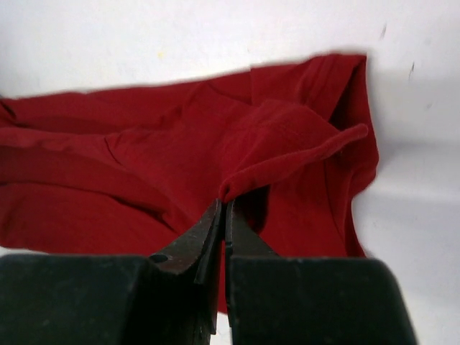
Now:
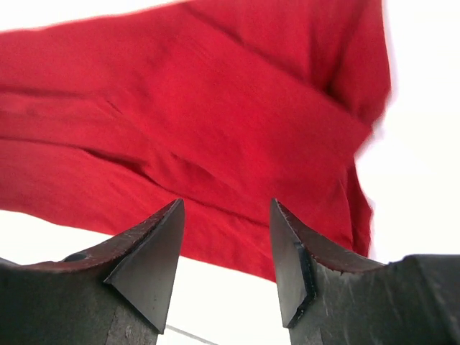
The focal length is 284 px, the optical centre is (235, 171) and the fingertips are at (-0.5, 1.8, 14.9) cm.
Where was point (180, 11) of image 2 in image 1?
[202, 86]
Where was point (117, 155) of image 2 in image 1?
[140, 203]
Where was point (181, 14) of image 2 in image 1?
[201, 87]
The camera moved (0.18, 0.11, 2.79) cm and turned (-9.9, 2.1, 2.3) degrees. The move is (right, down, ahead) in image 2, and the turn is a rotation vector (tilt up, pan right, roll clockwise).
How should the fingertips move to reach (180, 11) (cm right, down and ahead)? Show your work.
In image 1: (202, 86)
Lens distortion: small, but the point shifts too little to triangulate reliably
Depth ≈ 22.6 cm
Right of the camera ≈ -4.4 cm
Down from the camera ≈ -12.9 cm
From the fingertips = (right, down, depth) - fingertips = (-4.4, -12.9, 22.6) - (-0.5, 1.8, 14.9) = (-3.9, -14.7, 7.7) cm
Between the fingers? no
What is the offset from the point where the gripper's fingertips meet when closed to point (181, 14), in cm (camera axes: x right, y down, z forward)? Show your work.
In image 1: (201, 87)
Lens distortion: too large to triangulate
Depth ≈ 22.6 cm
Right of the camera ≈ -4.4 cm
Down from the camera ≈ -12.7 cm
From the fingertips = (right, down, depth) - fingertips = (-4.4, -12.7, 22.6) - (-0.5, 1.8, 14.9) = (-3.9, -14.5, 7.7) cm
Between the fingers? no
